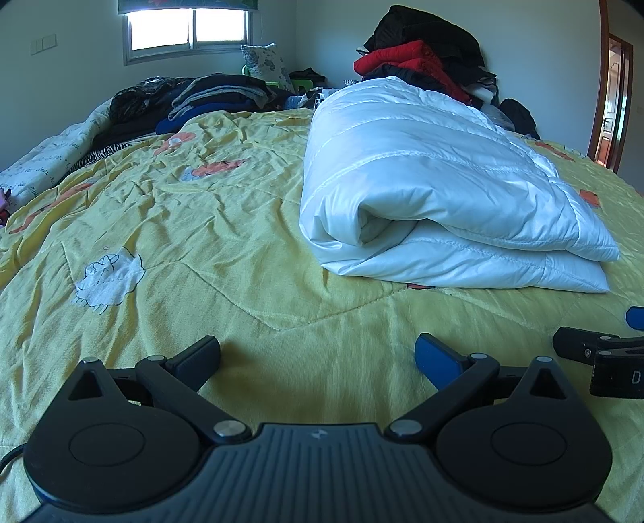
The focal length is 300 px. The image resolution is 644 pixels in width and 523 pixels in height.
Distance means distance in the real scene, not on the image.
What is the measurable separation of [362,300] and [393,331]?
28 millimetres

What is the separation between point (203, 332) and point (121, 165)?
0.516 m

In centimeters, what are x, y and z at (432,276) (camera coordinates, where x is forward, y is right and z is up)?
(17.9, 7.0, -0.6)

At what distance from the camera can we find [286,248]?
219 mm

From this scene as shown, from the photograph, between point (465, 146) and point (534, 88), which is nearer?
point (465, 146)

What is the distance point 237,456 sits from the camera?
5.0 centimetres

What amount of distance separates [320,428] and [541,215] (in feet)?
0.571

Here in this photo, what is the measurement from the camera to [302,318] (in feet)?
0.550

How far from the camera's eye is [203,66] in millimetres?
1767

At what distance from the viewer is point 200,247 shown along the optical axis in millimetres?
221

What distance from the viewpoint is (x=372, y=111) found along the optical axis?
20.6cm

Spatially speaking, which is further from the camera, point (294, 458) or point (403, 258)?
point (403, 258)

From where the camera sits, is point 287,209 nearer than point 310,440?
No

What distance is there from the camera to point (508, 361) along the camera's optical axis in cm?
13.8

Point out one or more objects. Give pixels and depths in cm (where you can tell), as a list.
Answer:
- open door (612, 101)
- yellow bedspread (201, 250): 21.9 cm
- patterned pillow (268, 64): 182.4 cm
- white quilted puffer garment (435, 193): 14.0 cm

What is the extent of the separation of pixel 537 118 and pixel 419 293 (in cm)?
224.1

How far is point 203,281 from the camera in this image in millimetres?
191

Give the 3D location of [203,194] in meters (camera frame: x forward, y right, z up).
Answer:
(0.298, -0.123, 0.078)
